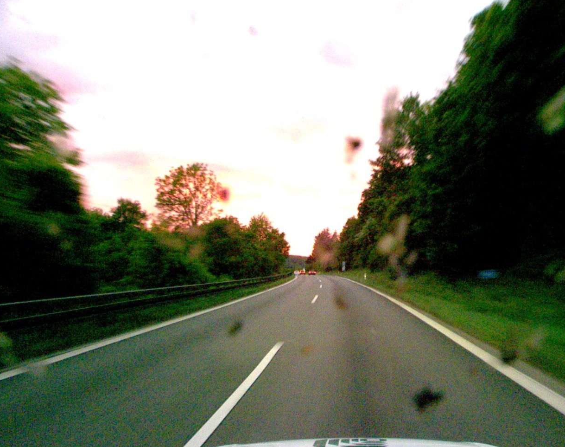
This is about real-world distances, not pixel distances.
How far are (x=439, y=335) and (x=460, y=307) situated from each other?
15.6 ft

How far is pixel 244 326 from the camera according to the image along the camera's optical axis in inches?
477

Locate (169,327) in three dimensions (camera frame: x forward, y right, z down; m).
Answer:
(12.31, -2.96, 2.75)

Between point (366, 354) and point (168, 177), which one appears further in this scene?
point (168, 177)

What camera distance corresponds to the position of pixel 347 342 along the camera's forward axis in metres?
8.93

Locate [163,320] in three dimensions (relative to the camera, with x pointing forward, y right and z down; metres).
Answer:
(14.22, -3.57, 2.98)

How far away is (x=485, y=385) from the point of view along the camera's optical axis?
5.32 meters

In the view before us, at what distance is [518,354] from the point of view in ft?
23.5

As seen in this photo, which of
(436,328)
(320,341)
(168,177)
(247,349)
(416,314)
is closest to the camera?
(247,349)

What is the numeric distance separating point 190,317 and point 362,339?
7.50 meters

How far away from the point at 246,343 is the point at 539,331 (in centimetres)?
564

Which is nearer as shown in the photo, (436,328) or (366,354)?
(366,354)

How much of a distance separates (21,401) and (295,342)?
486 cm

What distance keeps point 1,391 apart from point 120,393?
5.43ft

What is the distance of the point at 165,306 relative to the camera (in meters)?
16.1

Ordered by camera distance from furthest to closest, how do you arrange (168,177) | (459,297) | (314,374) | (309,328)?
(168,177), (459,297), (309,328), (314,374)

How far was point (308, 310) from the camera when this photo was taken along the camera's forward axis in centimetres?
1627

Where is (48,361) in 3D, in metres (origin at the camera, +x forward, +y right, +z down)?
(8.23, -3.99, 2.37)

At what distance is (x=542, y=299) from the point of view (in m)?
12.0

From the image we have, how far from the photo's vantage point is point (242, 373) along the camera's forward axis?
21.5ft

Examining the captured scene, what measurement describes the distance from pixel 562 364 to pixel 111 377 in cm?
651

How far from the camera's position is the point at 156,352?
8.63m

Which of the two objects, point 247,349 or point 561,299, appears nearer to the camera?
point 247,349
